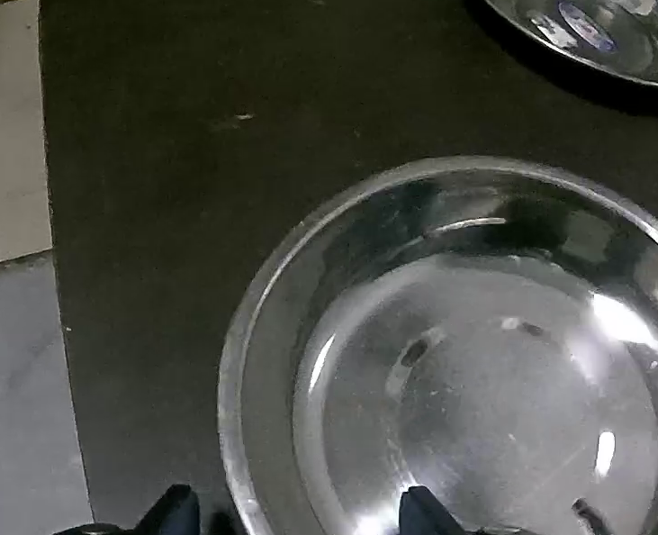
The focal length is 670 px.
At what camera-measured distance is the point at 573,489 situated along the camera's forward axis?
0.187 meters

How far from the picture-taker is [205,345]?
0.218 meters

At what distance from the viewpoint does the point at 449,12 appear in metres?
0.342

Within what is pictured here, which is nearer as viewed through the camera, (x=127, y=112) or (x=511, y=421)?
(x=511, y=421)

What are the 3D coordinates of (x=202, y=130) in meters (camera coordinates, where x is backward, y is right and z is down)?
(-0.273, -0.052, -0.058)

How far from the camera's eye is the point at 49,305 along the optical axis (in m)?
1.064

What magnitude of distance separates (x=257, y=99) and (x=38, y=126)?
115.8cm

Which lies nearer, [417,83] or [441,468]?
[441,468]

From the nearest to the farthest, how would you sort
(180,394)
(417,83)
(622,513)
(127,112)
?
(622,513) → (180,394) → (127,112) → (417,83)

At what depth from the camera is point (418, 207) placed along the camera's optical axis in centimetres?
21.1

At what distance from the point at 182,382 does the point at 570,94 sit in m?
0.234

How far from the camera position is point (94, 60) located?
0.295m

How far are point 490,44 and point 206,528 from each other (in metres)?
0.269

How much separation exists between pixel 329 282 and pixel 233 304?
0.043 meters

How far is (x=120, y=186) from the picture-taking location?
0.253 metres

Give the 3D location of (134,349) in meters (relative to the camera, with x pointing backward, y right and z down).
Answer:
(-0.214, -0.064, 0.027)

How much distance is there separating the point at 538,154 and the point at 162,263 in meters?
0.168

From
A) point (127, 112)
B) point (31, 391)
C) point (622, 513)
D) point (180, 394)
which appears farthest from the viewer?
point (31, 391)

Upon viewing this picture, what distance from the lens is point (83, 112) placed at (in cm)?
27.5

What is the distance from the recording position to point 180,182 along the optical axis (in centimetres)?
25.6

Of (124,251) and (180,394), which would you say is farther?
(124,251)

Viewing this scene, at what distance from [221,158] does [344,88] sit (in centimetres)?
6.9

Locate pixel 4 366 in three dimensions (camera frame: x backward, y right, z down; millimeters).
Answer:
(-996, -529, 152)
